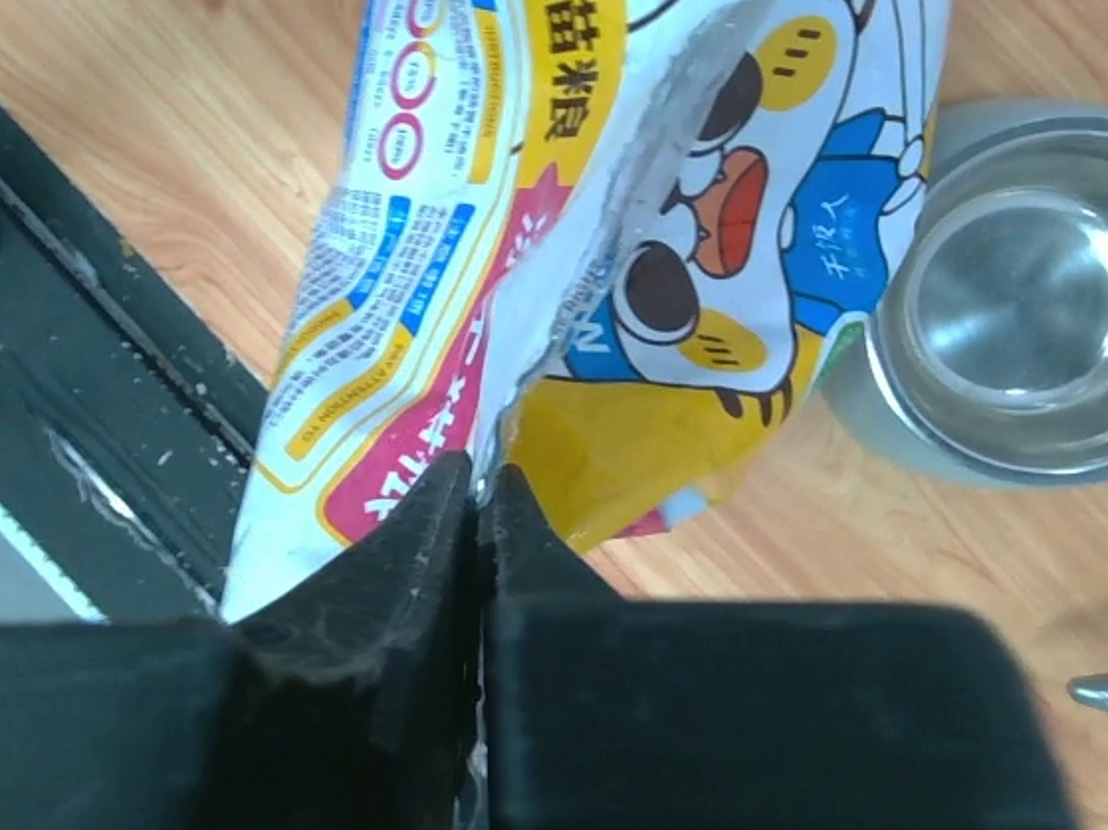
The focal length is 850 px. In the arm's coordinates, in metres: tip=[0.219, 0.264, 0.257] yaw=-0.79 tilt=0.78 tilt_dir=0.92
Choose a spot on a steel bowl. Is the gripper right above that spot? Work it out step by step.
Steel bowl: pixel (1071, 317)
Going straight down, the gripper lands at: (578, 352)
Gap right in the picture ≈ 0.200 m
Gap up in the picture ≈ 0.016 m
Picture right, in the arm's axes = (cos(yaw), sin(yaw)) = (cos(-0.79), sin(-0.79)) = (0.704, -0.710)
Picture up, in the arm's axes = (-sin(yaw), cos(yaw)) = (0.710, 0.704)
Move = gap right · picture right + gap up · picture up = 0.200 · (0.704, -0.710) + 0.016 · (0.710, 0.704) = (0.152, -0.131) m
New position = tip + move = (0.219, 0.264) + (0.152, -0.131) = (0.371, 0.133) m
Length of the move = √(0.152² + (-0.131)²) = 0.201 m
Lined up (within 0.02 m)? 0.201 ≥ 0.02, so no
